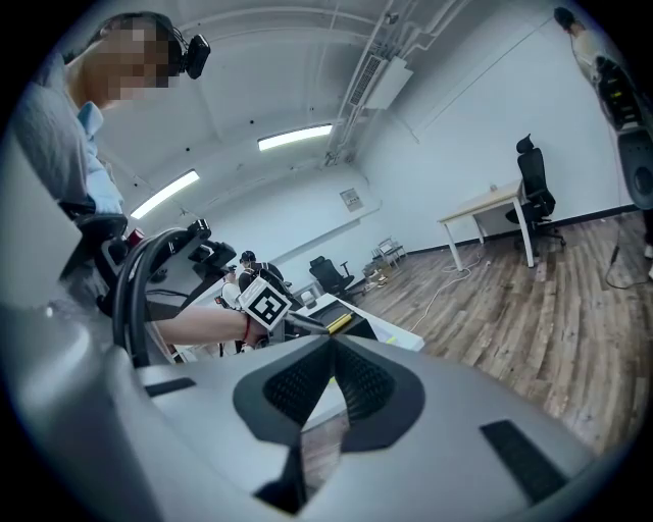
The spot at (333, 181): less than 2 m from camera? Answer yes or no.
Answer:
no
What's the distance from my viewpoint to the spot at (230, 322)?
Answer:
0.2 m
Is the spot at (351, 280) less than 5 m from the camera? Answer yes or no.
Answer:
yes
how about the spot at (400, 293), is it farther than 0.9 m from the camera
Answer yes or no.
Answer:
yes
